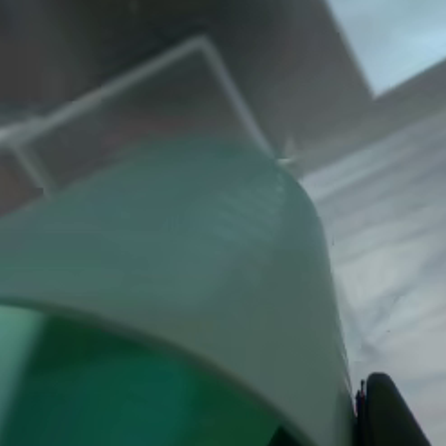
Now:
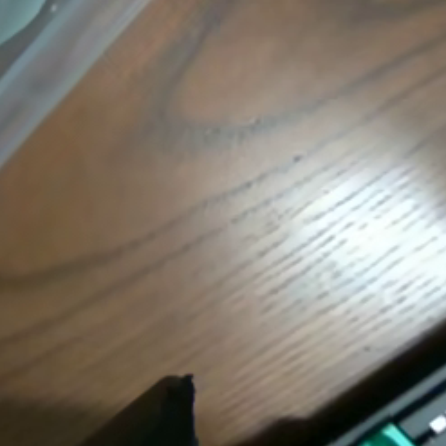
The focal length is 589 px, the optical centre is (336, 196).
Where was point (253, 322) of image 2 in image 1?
out of view
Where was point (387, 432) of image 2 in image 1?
out of view
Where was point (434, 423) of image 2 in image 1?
out of view
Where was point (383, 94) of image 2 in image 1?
out of view
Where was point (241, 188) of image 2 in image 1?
hidden
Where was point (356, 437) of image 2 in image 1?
out of view
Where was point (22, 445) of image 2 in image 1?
out of view
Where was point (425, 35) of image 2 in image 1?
out of view
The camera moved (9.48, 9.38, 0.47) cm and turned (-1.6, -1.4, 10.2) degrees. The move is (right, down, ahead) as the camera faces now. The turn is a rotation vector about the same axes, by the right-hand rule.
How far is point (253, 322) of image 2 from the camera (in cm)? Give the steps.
In image 1: out of view, so can't triangulate
Depth by eye ≈ 28.4 cm
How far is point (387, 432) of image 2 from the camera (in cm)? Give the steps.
In image 1: out of view, so can't triangulate
Depth by eye ≈ 28.7 cm
